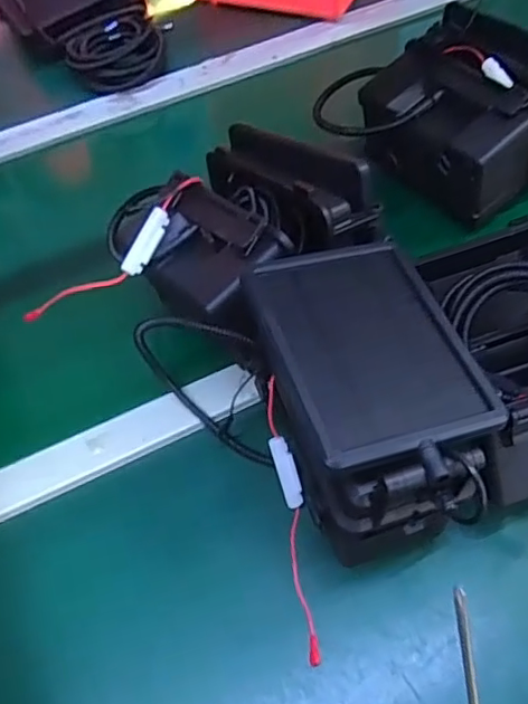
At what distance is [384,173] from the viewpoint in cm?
69.0

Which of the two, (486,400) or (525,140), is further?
(525,140)

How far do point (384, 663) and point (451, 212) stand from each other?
421 millimetres

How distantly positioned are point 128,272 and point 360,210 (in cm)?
19.1

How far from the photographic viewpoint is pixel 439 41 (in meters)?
0.64

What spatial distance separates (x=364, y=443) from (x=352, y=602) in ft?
0.54

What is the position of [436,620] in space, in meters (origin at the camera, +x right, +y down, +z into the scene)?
(0.124, 0.192, 0.430)

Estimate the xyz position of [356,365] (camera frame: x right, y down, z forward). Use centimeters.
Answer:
(5.7, 0.9, 39.0)

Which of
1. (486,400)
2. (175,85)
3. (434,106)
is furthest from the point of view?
(175,85)

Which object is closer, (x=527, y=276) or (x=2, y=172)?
(x=527, y=276)

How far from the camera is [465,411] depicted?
37.0 centimetres

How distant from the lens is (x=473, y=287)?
47.7cm

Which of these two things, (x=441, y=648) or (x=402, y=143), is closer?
(x=441, y=648)

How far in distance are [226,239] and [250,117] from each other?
0.67 m

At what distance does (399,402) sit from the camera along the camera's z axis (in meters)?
0.38

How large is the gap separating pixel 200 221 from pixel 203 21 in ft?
1.83

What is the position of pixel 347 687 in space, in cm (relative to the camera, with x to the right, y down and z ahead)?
(5.7, 22.9, 40.9)

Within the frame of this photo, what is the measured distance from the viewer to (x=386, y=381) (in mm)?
387

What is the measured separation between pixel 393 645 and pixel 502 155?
43.0 centimetres

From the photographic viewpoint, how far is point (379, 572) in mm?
459

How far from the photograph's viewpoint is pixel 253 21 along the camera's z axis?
94.1cm

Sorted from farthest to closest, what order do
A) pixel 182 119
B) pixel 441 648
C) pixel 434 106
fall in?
1. pixel 182 119
2. pixel 434 106
3. pixel 441 648

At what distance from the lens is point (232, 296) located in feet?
1.50
